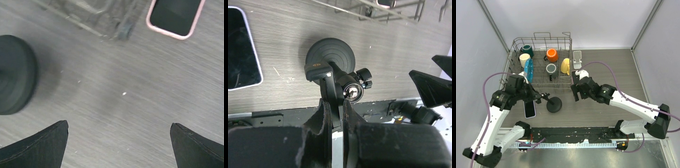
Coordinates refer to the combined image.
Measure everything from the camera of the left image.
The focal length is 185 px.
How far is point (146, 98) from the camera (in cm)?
31.2
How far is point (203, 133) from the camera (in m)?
0.31
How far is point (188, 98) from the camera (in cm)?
30.9
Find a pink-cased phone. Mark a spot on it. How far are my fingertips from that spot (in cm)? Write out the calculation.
Where the fingertips would meet: at (118, 126), depth ≈ 14.9 cm
Pink-cased phone: at (176, 13), depth ≈ 28.9 cm
Ahead = object depth - fingertip depth = 28.9 - 14.9 = 14.0 cm
Right of the fingertips ≈ 9.0 cm
Down from the fingertips ≈ -16.2 cm
Straight-line distance = sqrt(ahead^2 + right^2 + down^2) = sqrt(14.0^2 + 9.0^2 + (-16.2)^2) = 23.2 cm
